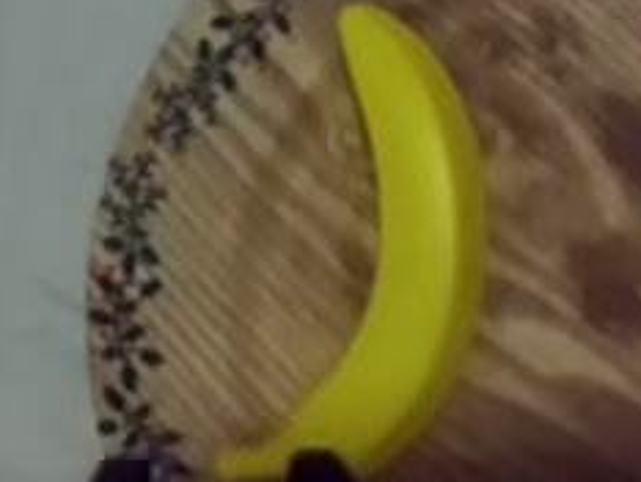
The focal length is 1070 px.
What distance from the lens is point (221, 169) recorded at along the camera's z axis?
0.38m

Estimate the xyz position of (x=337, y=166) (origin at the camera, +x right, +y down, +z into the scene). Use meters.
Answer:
(0.006, -0.026, 0.370)

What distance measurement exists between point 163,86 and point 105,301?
8.3 centimetres

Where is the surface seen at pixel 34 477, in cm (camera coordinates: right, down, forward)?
(-11.4, 9.7, 41.4)

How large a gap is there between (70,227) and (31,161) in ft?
0.11

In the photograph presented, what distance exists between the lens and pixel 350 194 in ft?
1.21

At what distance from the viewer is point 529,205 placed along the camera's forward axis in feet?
1.15

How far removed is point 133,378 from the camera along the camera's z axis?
0.39 metres

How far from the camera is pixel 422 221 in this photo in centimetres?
34.6

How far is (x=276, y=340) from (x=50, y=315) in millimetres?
98

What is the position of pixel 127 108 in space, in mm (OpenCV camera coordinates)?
(-74, -51, 403)

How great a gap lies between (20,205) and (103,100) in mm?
55

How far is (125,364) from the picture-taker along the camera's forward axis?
0.39 metres

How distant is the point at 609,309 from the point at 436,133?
8.1cm

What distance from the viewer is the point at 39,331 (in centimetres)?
41.3

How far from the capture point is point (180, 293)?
0.39 meters

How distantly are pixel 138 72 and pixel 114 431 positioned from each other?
0.451 ft

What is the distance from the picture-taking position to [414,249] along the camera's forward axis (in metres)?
0.35
